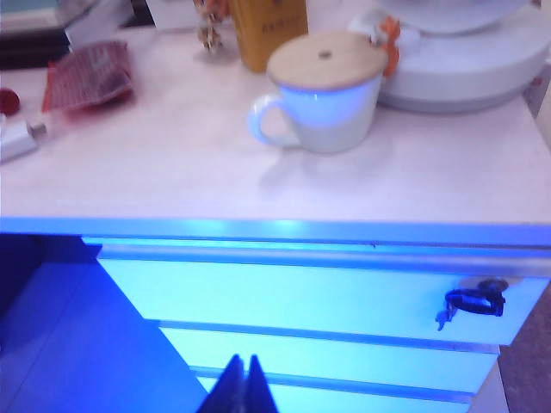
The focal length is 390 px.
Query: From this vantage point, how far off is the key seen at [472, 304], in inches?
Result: Approx. 13.2 inches.
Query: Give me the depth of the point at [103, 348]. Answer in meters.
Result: Approx. 1.087 meters.
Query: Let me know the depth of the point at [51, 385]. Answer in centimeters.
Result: Approx. 103.1 centimeters.
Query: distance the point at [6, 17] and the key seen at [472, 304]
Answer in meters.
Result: Approx. 0.759 meters.
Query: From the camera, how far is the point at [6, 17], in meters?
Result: Approx. 0.612 meters.
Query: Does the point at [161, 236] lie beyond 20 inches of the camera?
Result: No.
